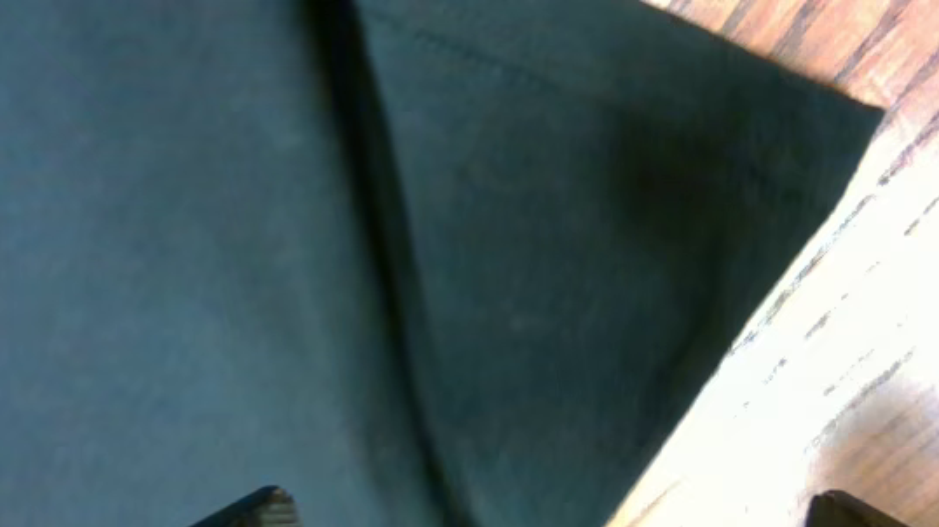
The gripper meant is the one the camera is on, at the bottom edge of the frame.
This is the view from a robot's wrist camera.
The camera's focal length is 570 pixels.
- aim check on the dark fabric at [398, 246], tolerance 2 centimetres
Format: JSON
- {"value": false}
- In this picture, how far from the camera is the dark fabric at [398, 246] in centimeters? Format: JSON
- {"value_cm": 12.7}
